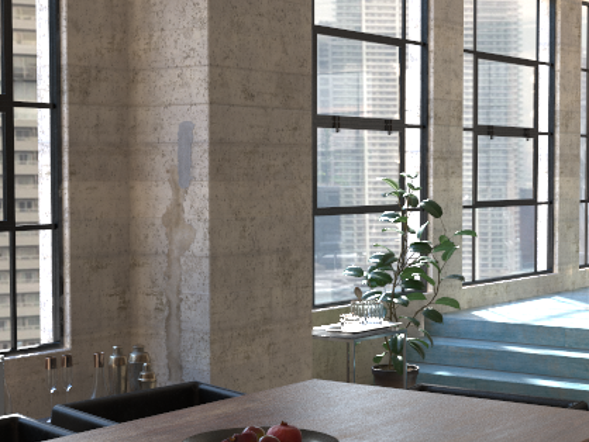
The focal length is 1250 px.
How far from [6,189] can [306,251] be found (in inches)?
71.7

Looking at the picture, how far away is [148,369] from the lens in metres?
6.28

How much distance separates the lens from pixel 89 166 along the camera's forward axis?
6633mm

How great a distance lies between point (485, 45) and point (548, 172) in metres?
1.60

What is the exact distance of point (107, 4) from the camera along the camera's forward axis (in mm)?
6716

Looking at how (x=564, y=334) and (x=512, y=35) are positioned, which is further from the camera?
(x=512, y=35)

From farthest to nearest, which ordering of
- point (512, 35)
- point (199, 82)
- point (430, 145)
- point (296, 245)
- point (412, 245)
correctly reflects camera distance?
point (512, 35) > point (430, 145) > point (412, 245) > point (296, 245) > point (199, 82)

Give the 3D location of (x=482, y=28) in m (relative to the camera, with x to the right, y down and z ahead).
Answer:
(1.54, -1.57, 10.22)

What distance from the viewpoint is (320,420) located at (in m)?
3.95

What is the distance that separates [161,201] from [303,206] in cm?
90

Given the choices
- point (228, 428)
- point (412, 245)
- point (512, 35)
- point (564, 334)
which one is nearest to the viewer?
point (228, 428)

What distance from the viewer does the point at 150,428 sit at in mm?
3836

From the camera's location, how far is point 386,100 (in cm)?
908

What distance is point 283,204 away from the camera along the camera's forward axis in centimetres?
705

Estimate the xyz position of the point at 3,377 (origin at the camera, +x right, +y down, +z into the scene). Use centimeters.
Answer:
(-132, 71, 567)

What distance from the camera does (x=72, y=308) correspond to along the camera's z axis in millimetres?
6554

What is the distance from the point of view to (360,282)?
885cm

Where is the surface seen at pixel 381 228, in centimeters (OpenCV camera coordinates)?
(63, 6, 906)

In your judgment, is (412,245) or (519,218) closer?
(412,245)

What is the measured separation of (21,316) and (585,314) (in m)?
4.78

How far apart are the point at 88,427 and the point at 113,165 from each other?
2.77m

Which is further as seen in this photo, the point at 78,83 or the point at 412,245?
the point at 412,245

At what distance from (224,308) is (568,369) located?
2.85 meters
